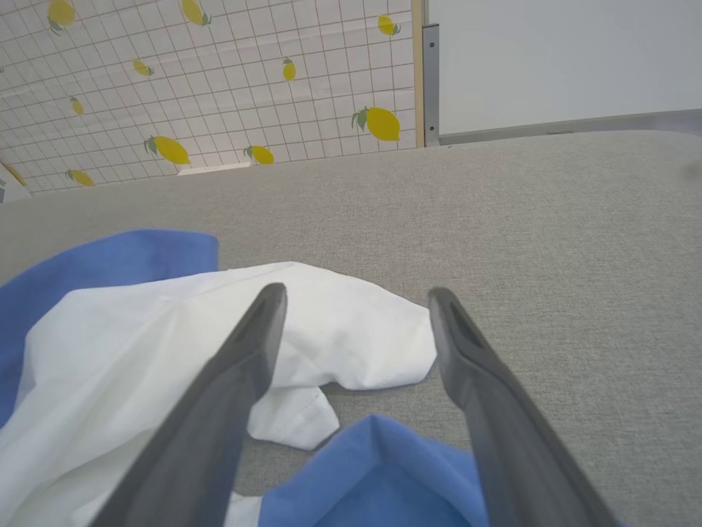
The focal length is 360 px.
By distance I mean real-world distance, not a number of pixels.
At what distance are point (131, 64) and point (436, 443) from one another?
1.034m

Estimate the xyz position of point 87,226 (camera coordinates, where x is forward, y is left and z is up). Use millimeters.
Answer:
(405, 302, 42)

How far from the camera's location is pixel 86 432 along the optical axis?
16.5 centimetres

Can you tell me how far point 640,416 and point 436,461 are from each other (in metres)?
0.116

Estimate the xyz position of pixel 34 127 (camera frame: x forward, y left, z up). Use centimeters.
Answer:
(95.7, 87.7, 37.6)

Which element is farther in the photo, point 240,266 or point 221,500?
point 240,266

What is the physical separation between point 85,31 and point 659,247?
111.5cm

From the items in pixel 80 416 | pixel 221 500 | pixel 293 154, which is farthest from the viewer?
pixel 293 154

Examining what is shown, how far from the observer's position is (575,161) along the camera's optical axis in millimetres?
366

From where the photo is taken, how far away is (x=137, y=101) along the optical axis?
898mm

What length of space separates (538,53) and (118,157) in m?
1.167

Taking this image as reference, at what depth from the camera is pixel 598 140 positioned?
1.297ft

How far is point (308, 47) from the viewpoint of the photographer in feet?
2.609

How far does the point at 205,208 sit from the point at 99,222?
135 millimetres

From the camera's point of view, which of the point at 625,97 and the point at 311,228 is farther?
the point at 625,97

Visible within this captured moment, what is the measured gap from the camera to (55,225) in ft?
1.387

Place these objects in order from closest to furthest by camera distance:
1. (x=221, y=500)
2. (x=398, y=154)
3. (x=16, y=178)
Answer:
1. (x=221, y=500)
2. (x=398, y=154)
3. (x=16, y=178)

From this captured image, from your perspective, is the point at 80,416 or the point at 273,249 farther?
the point at 273,249

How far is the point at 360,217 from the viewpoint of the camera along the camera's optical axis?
0.338 m

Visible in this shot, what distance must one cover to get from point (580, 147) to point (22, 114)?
4.244ft

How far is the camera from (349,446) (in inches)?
6.89

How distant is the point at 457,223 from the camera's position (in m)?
0.310

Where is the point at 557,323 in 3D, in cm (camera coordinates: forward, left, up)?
(22.9, -13.1, -3.8)
